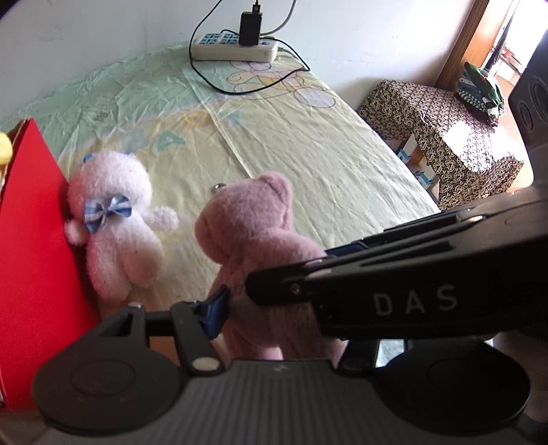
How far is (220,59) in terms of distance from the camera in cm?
39.9

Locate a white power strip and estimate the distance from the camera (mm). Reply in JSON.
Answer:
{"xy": [235, 48], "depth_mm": 381}

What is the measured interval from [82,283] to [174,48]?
1.723 ft

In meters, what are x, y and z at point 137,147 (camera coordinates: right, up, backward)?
(-0.177, 0.098, -0.264)

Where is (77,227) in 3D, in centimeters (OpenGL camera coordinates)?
(-16.0, 0.0, -15.1)

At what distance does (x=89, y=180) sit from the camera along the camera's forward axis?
0.15m

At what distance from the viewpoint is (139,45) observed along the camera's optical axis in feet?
1.27

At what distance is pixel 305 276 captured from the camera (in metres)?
0.10

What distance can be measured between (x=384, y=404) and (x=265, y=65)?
50.4cm

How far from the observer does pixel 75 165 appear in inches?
9.39

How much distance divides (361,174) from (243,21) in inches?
13.47

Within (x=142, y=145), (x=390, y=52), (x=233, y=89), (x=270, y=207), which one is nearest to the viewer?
(x=270, y=207)

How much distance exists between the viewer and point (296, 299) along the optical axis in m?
0.10

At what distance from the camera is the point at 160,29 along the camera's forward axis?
1.259 ft

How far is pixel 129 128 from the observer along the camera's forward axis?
0.921 ft

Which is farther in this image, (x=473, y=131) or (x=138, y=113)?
(x=473, y=131)

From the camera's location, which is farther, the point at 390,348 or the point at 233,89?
the point at 233,89

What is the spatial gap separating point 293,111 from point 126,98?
27.3 cm
